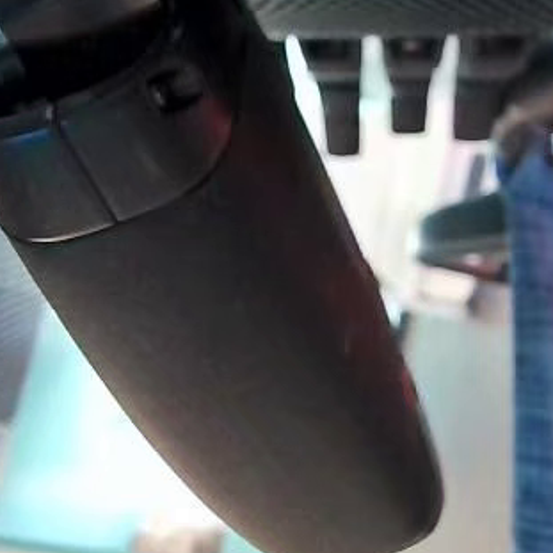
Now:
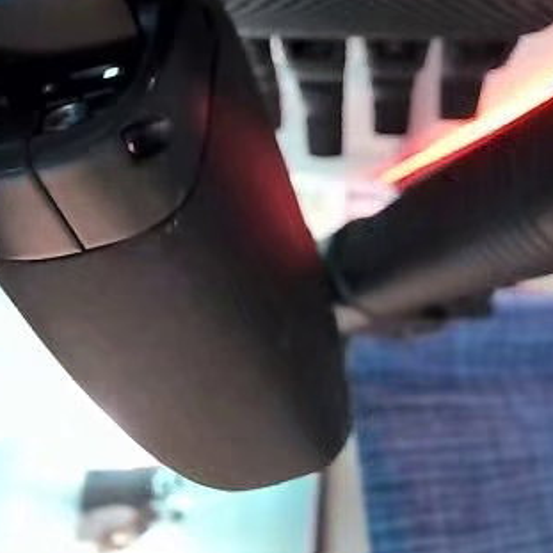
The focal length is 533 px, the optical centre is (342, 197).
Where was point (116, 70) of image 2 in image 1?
moved
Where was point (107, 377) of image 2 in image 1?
on the gripper
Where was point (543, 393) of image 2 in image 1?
out of view
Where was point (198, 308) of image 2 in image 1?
on the gripper
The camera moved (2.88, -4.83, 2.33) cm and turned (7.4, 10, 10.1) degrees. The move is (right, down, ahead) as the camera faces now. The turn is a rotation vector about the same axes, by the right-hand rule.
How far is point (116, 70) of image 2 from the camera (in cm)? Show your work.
Match in image 1: it moved, so can't triangulate
Depth by eye ~ 5.6 cm
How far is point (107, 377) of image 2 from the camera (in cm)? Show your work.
Match in image 1: it moves with the camera, so can't triangulate
Depth by eye ~ 7.2 cm
